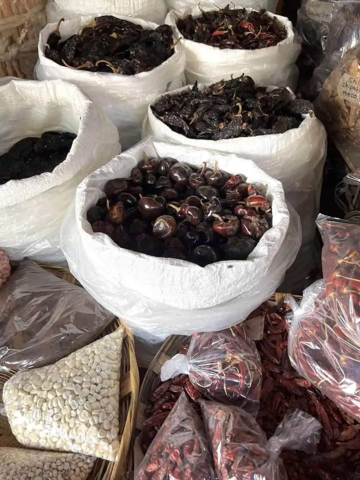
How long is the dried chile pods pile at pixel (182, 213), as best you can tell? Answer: about 30.4 centimetres
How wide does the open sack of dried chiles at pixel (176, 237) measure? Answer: about 38.6 centimetres
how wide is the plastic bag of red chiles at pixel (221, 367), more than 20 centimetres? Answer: no
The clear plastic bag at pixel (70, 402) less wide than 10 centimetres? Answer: no
